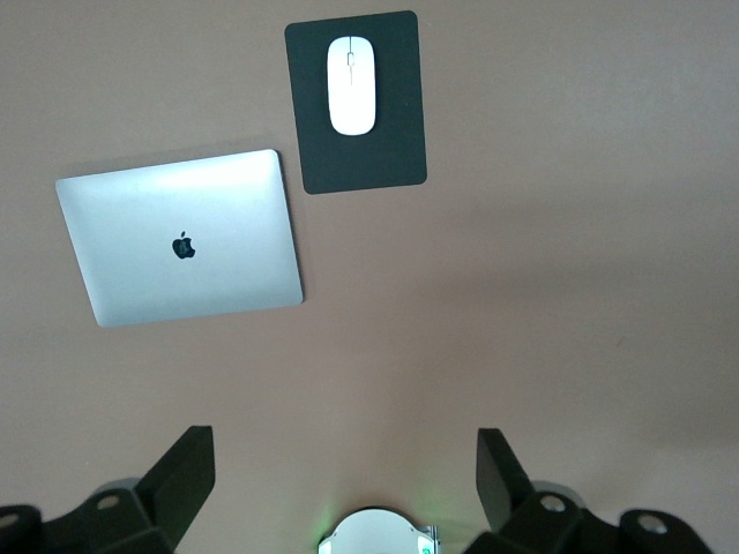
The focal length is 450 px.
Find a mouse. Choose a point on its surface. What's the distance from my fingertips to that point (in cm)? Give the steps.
Where the fingertips would meet: at (345, 451), depth ≈ 16.4 cm
Mouse: at (350, 85), depth ≈ 54.8 cm
Ahead = object depth − fingertip depth = 54.8 − 16.4 = 38.4 cm
Right of the fingertips ≈ -1.8 cm
Down from the fingertips ≈ -30.3 cm
Straight-line distance = √(ahead² + right² + down²) = √(38.4² + (-1.8)² + (-30.3)²) = 48.9 cm
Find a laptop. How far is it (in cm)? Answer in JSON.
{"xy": [181, 237], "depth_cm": 60.8}
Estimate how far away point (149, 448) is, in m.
0.702
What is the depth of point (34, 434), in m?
0.697
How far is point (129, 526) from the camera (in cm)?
9.5
